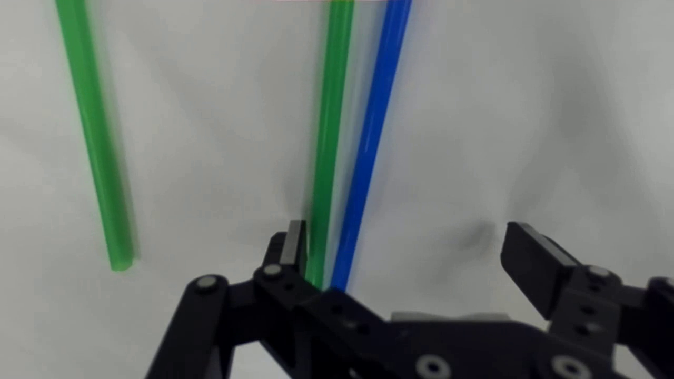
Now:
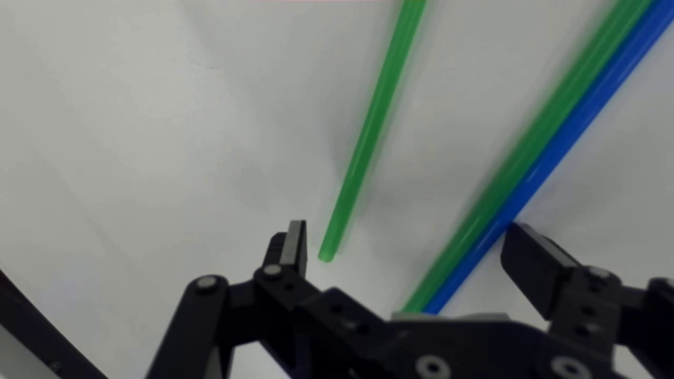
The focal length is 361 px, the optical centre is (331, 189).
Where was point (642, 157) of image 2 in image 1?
[358, 61]
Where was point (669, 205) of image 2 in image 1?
[403, 102]
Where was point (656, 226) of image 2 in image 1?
[403, 127]
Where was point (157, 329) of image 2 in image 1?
out of view
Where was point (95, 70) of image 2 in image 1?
out of view
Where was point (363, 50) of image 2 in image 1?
[38, 16]
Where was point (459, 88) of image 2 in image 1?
[160, 35]
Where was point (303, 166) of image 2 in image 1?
[45, 170]
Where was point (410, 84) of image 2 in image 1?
[108, 43]
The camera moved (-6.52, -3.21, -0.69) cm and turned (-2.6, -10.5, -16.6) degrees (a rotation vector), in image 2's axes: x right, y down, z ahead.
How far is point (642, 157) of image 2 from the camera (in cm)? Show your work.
Same point in image 1: (358, 61)
Lens distortion: small
Without the rotation = (358, 61) rotated by (2.6, 10.5, 16.6) degrees = (467, 61)
Disparity in x = 467 − 642 = -175 px
Pixels from centre = 467 − 331 = 136 px
Depth = (focal length × move right − pixels from centre × move ahead) ÷ disparity = (361 × (-6.52) − 136 × (-0.69)) ÷ (-175) = (-2353.72 − (-93.84)) ÷ (-175) = -2259.88 ÷ (-175) = 12.9 cm
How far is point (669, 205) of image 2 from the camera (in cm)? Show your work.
Same point in image 1: (403, 102)
Lens distortion: small
Without the rotation = (403, 102) rotated by (2.6, 10.5, 16.6) degrees = (502, 115)
Disparity in x = 502 − 669 = -167 px
Pixels from centre = 502 − 331 = 171 px
Depth = (focal length × move right − pixels from centre × move ahead) ÷ disparity = (361 × (-6.52) − 171 × (-0.69)) ÷ (-167) = (-2353.72 − (-117.99)) ÷ (-167) = -2235.73 ÷ (-167) = 13.4 cm
